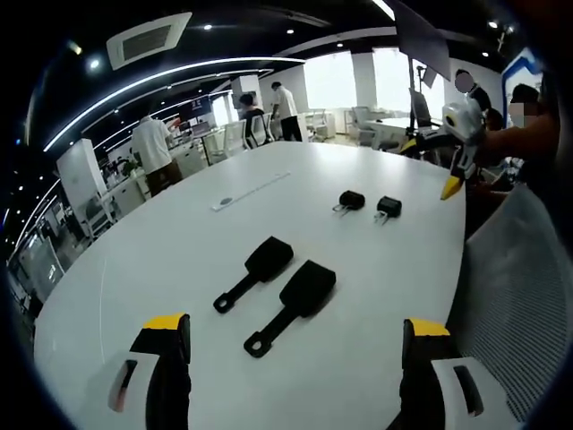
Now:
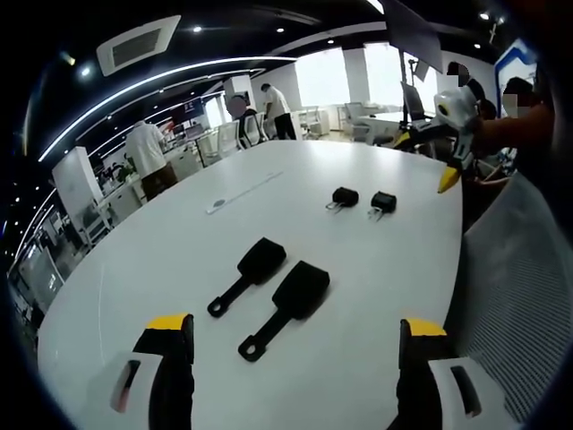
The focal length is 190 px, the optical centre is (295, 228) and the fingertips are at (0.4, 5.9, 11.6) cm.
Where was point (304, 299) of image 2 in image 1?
[311, 297]
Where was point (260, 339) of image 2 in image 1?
[266, 335]
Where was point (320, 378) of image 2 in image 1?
[324, 375]
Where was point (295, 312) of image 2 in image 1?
[301, 310]
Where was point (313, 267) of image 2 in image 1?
[321, 266]
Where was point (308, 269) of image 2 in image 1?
[315, 268]
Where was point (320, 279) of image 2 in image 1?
[326, 278]
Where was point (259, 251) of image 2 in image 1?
[266, 249]
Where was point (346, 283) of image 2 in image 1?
[351, 284]
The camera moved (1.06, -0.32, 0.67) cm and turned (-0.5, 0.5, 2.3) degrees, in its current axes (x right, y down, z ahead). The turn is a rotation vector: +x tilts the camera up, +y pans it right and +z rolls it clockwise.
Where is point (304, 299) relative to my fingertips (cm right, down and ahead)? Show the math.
In image 1: (311, 297)
Lens distortion: small
Corrected for the turn = (311, 297) rotated by (0.5, -0.5, -2.3) degrees = (312, 294)
Disparity in x = 312 - 304 = 8 px, too small to triangulate
Depth by eye ≈ 23.1 cm
Right of the camera ≈ 1.2 cm
Down from the camera ≈ 9.1 cm
Offset = (right, down, depth) - fingertips = (1.2, 9.1, 23.1) - (0.4, 5.9, 11.6) = (0.8, 3.2, 11.5) cm
If I closed now, would that point be between the fingertips? no
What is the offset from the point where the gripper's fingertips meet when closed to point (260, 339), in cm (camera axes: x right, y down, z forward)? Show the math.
In image 1: (266, 335)
Lens distortion: too large to triangulate
Depth by eye ≈ 21.1 cm
Right of the camera ≈ -4.4 cm
Down from the camera ≈ 14.2 cm
Offset = (right, down, depth) - fingertips = (-4.4, 14.2, 21.1) - (0.4, 5.9, 11.6) = (-4.8, 8.3, 9.5) cm
If I closed now, would that point be between the fingertips? no
